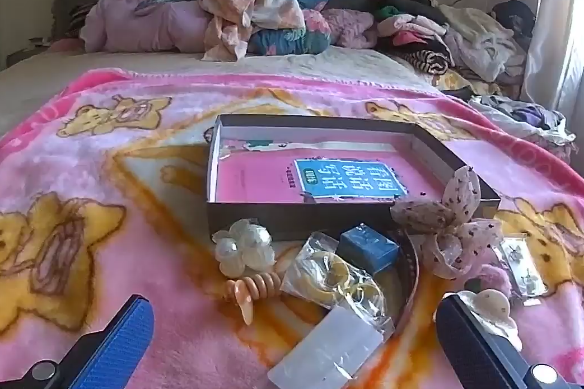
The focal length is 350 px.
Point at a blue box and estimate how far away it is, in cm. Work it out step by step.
Position in the image: (363, 246)
Endpoints: (342, 234), (391, 263)
Size in the image = √((391 - 342)² + (263 - 234)²) = 57 px
Physical size ≈ 4.6 cm
Distance from the camera = focal length · physical size / size in the image = 350 · 4.6 / 57 = 28.2 cm
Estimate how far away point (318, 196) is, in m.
0.367
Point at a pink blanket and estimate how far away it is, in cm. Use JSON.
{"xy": [83, 211], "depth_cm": 29.3}
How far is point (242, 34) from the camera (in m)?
1.183
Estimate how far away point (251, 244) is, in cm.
25.5
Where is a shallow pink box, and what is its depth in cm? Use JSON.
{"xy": [303, 176], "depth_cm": 39.9}
